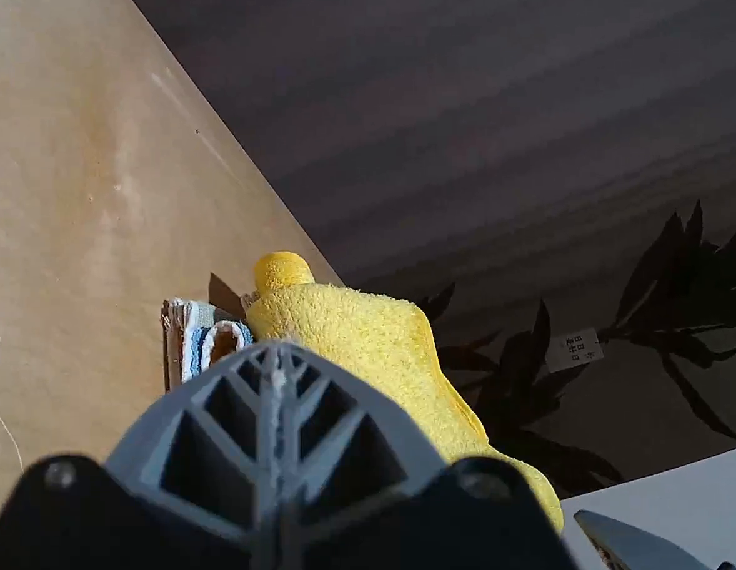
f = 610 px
[request] From the camera's point of view, which is nearer: point (282, 431) or the yellow towel near (365, 345)?
[reply] point (282, 431)
[request] From the camera's point of view, which is nearer: point (7, 430) or point (349, 98)?
[reply] point (7, 430)
[request] From the camera's point of view, which is nearer: point (657, 62) or point (117, 406)?
[reply] point (117, 406)
[request] From the camera's point of view, which is nearer: point (663, 160) or point (184, 542)?
[reply] point (184, 542)
[request] dist the yellow towel near (365, 345) to point (663, 160) in m? Just the number.
[reply] 1.284
[request] Calculate the distance from point (282, 431) to point (184, 542). Give it in m. Just the number.
[reply] 0.028
